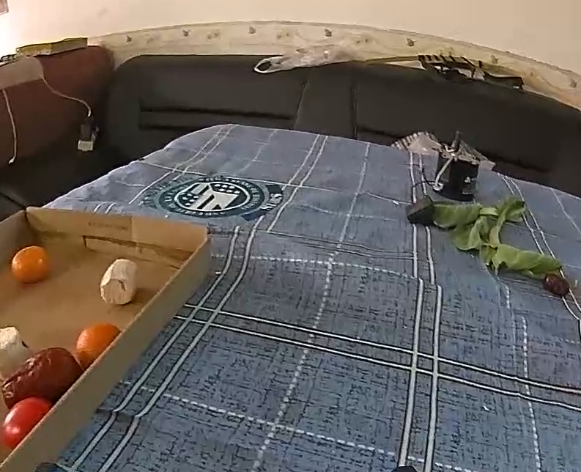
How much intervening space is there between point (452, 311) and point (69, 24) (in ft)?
7.311

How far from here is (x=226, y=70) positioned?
1.513m

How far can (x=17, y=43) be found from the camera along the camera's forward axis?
78.31 inches

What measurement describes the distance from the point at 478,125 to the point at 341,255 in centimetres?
109.8

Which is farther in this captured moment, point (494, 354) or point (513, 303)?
point (513, 303)

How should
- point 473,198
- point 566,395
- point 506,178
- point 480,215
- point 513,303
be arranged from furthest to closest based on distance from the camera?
point 506,178, point 473,198, point 480,215, point 513,303, point 566,395

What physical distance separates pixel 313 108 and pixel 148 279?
46.57 inches

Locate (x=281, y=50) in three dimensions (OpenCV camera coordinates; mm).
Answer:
(-12, -710, 1619)

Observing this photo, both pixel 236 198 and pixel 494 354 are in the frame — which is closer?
pixel 494 354

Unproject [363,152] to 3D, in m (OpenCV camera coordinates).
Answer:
(0.117, -0.137, 0.713)

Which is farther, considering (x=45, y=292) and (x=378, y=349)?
(x=45, y=292)

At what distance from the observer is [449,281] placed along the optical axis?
1.180 feet

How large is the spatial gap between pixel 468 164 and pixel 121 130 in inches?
55.68

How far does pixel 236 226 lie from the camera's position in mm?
440

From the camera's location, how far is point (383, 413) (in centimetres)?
23.6

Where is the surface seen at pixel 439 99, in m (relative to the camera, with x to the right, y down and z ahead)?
(0.465, -0.440, 1.311)

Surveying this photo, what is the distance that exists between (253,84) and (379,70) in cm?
41.3

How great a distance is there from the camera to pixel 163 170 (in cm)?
58.0

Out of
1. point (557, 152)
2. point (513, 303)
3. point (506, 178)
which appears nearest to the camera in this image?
point (513, 303)

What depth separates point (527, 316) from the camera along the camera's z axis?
330 millimetres

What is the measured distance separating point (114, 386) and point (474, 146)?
130.4 cm

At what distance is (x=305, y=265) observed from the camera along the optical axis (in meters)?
0.351

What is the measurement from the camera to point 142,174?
21.93 inches
